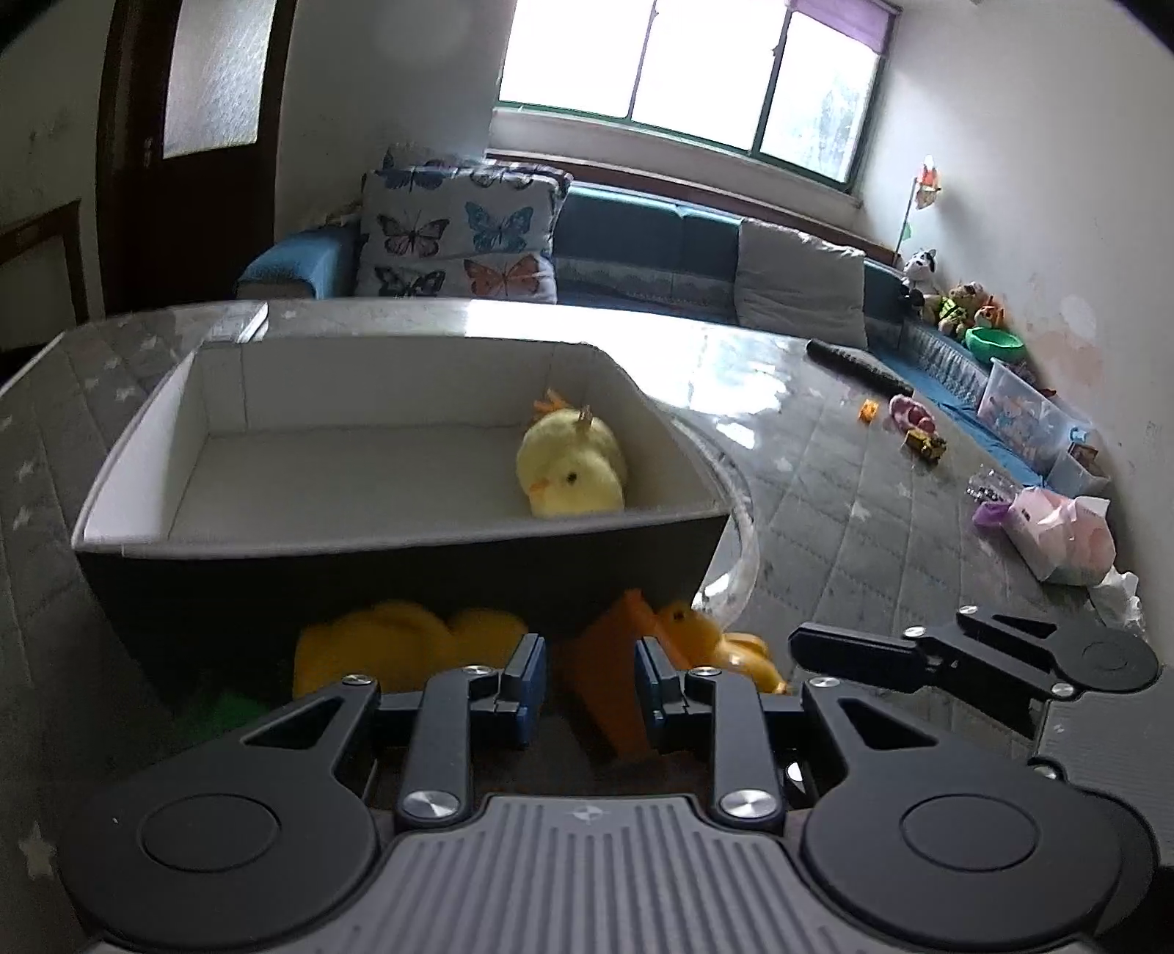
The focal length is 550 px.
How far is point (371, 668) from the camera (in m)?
0.169
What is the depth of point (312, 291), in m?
1.076
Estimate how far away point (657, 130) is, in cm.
215.6
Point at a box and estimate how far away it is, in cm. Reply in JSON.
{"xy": [287, 485], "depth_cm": 28.4}
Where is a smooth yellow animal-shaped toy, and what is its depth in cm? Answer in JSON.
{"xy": [572, 468], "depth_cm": 27.0}
